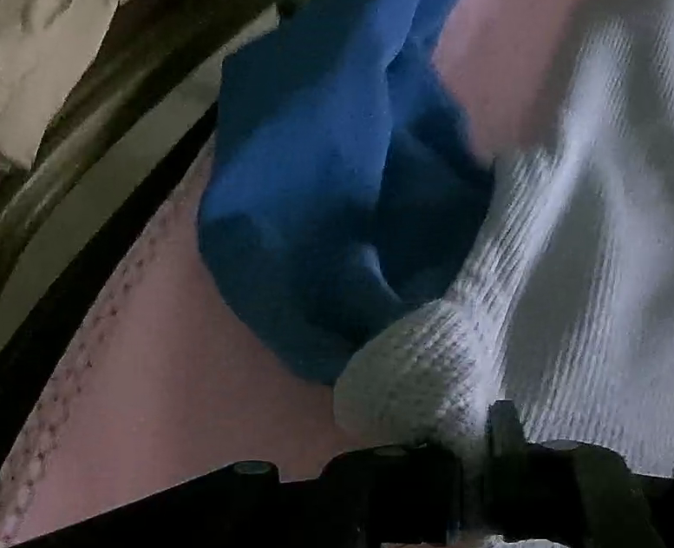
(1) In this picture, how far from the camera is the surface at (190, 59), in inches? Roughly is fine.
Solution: 10
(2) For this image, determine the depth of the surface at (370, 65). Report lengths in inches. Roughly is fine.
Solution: 9
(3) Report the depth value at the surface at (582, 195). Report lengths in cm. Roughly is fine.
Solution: 25
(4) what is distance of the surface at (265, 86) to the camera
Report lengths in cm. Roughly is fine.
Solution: 22
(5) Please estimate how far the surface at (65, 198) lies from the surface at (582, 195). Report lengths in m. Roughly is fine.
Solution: 0.21
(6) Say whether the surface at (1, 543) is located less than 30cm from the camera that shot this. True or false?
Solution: true
